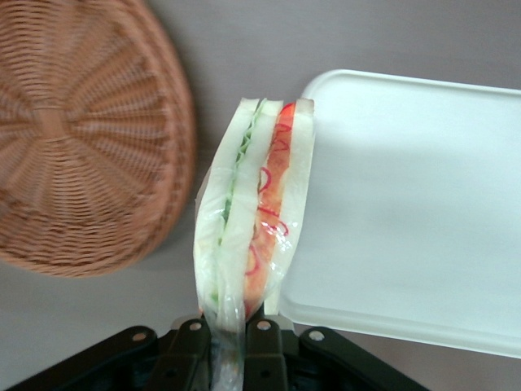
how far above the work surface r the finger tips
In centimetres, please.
16.7 cm
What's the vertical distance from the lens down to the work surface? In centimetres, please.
30.1 cm
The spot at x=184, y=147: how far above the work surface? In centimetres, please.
5.4 cm
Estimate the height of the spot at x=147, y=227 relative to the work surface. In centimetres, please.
4.1 cm
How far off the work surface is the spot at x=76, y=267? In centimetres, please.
5.4 cm
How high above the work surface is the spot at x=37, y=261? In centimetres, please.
5.1 cm
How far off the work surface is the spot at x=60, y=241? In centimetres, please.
3.1 cm
